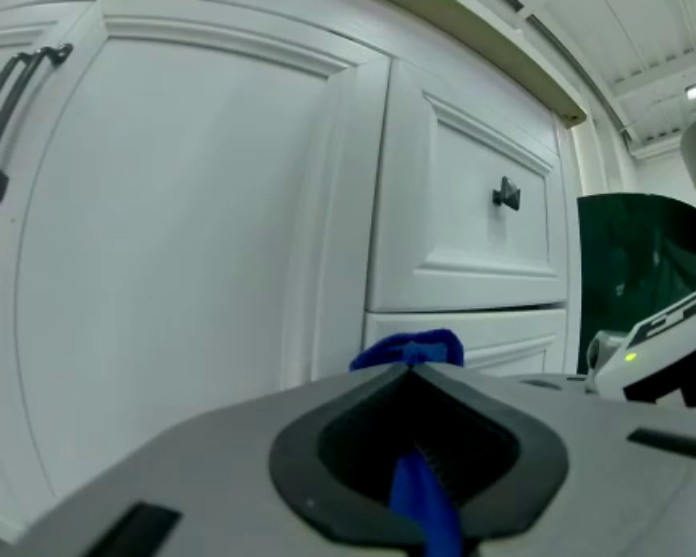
Q: Give me the range from the camera to the spot at <309, 58>. I need it in centimetres.
A: 14.6 centimeters.
Q: What's the distance from my viewpoint to the spot at <556, 201> (centimetres)?
A: 23.9 centimeters.
Q: Is the spot at <393, 328> at less than 9 centimeters from the camera?
A: No.
Q: I wonder if the spot at <464, 47> is further away from the camera than the spot at <574, 209>.
A: No.
Q: What is the distance between the camera and the spot at <444, 247> (centimetres)?
A: 18.7 centimeters.
Q: How far is the spot at <378, 281> from me, looking through this camera (centimetres)?
A: 16.6 centimeters.
